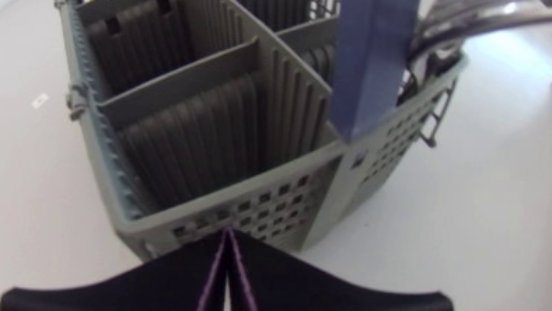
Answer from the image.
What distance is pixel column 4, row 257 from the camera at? 166 mm.
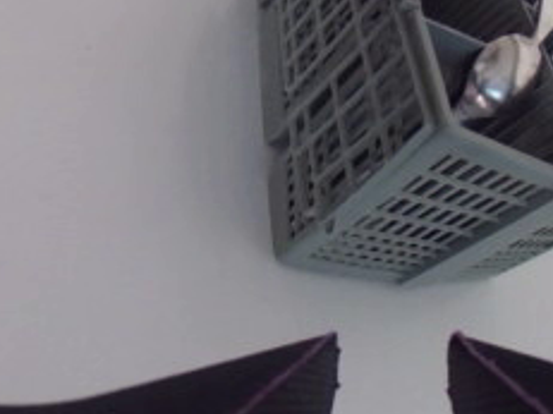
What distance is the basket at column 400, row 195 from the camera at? 186 mm.
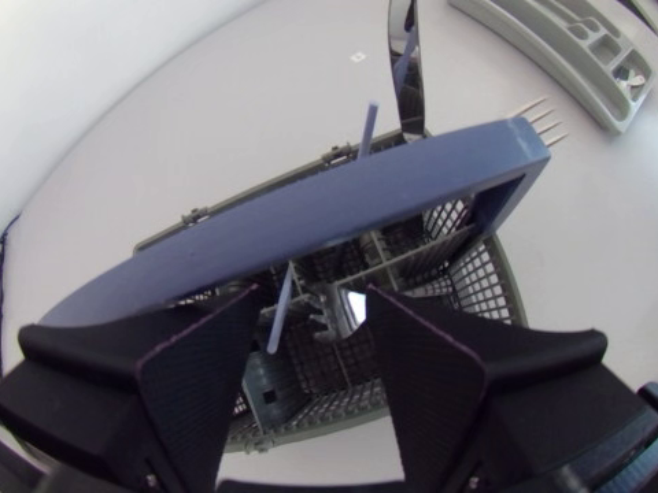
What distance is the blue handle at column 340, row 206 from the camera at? 67 mm.
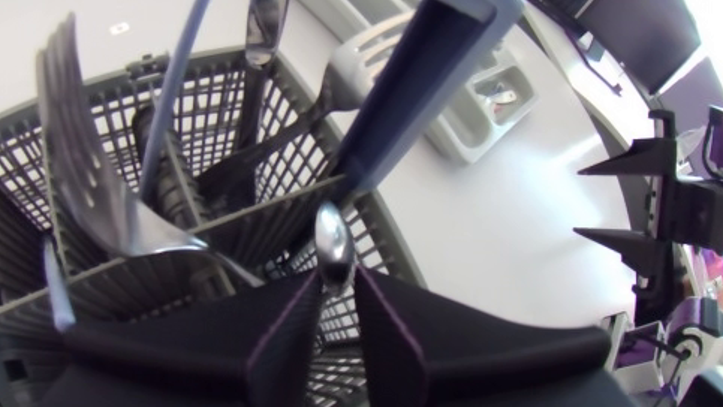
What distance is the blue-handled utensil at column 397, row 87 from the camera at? 85 mm.
